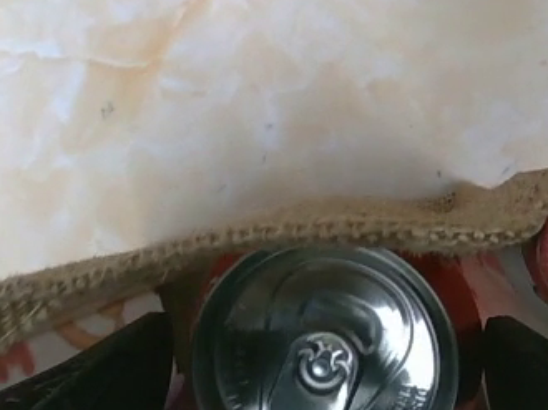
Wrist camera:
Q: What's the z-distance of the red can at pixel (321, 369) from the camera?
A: 12.2 cm.
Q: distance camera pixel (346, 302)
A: 12.3 cm.
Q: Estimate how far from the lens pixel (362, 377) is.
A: 12.2 cm.
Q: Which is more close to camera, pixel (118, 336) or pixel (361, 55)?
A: Pixel (118, 336).
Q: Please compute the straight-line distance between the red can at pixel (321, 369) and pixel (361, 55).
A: 15.2 cm.
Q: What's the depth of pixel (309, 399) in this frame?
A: 12.3 cm.
